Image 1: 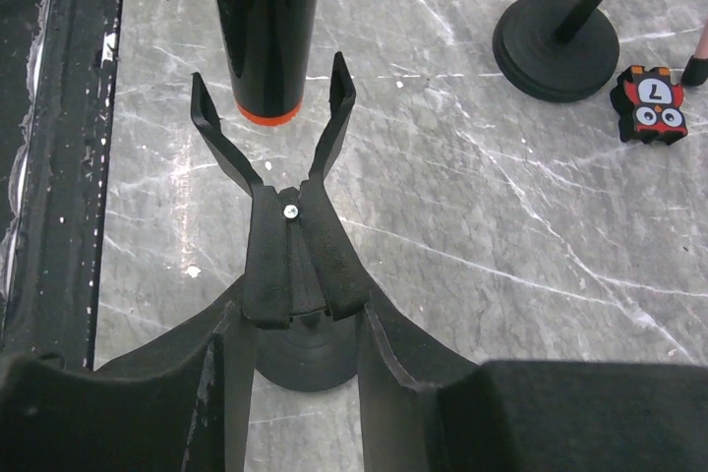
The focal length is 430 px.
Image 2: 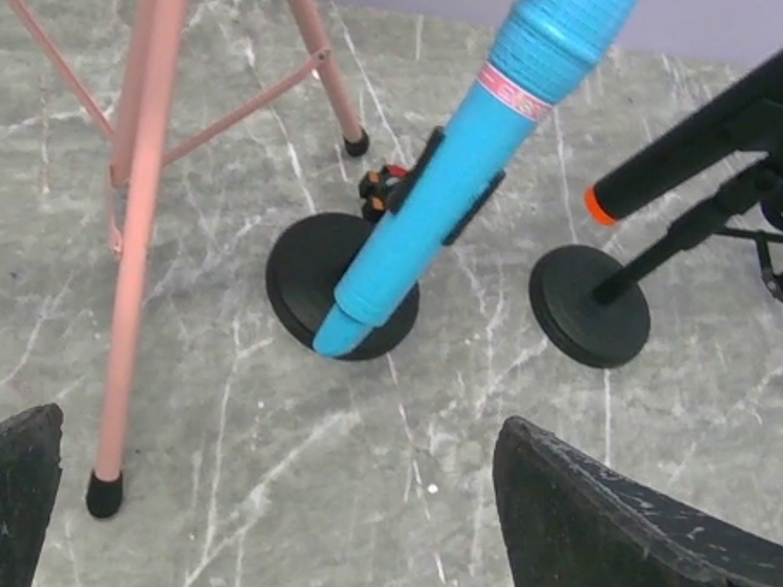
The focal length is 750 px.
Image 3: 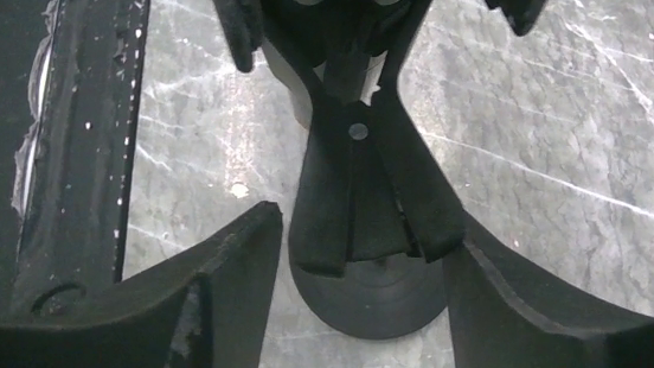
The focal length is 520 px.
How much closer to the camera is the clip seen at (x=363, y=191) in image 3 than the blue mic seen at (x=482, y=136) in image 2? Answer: 20.9 centimetres
